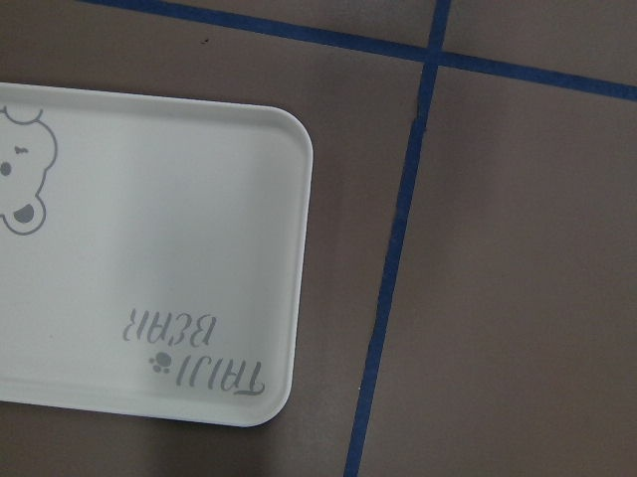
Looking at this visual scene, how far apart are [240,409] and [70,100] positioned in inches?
9.90

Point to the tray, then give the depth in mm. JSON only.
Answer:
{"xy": [179, 218], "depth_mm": 329}

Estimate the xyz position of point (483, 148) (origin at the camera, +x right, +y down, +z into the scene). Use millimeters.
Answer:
(115, -63, 325)

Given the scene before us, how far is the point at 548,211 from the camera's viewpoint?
1.071 ft

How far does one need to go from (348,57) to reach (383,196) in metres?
0.10

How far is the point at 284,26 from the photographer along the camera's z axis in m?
0.32

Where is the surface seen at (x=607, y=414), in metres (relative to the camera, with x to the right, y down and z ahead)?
(0.209, 0.129, 0.332)

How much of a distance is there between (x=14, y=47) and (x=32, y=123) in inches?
2.21

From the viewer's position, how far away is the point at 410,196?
1.073 ft

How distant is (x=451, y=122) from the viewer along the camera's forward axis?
32.4 centimetres

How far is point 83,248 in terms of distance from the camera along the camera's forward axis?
1.087ft

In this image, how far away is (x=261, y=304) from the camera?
331 millimetres

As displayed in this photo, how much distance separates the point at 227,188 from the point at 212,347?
11.5cm

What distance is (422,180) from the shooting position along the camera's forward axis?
32.7 cm

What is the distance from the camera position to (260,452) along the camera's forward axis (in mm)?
336
